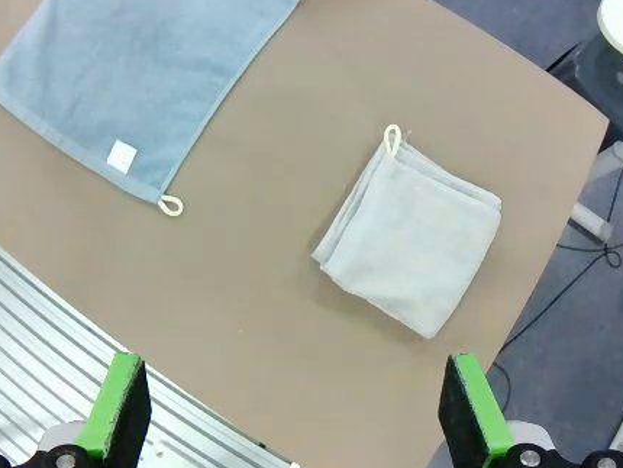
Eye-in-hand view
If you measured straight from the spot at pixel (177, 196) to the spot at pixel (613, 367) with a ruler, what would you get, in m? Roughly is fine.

1.49 m

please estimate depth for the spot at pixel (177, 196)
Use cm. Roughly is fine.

62 cm

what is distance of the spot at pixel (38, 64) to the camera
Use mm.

639 mm

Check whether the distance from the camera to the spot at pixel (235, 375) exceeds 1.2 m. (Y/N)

N

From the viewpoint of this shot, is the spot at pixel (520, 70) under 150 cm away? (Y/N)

Y

